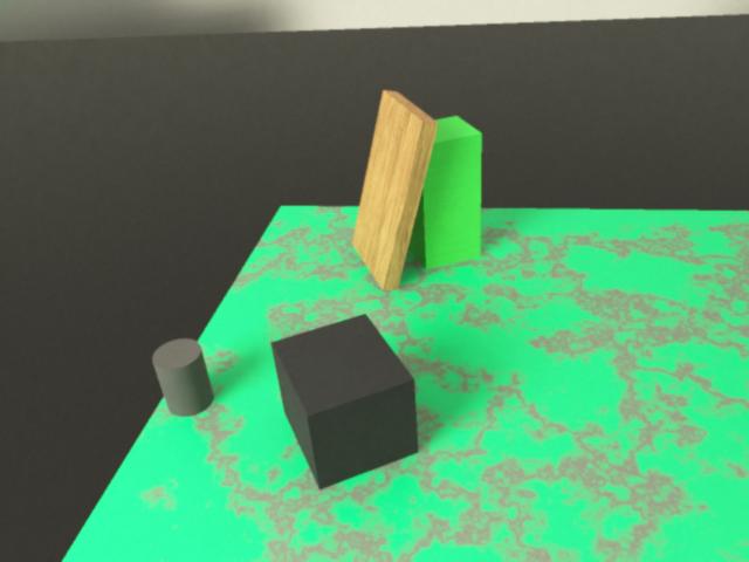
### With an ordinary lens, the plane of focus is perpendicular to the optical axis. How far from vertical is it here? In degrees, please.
33 degrees

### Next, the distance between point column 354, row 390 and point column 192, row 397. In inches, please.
6.7 in

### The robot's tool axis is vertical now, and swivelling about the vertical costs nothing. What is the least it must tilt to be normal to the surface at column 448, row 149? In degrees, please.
90 degrees

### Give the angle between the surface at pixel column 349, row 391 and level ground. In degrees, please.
0 degrees

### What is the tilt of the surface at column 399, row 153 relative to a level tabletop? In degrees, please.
73 degrees

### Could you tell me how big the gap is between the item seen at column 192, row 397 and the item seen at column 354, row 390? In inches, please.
2.7 in

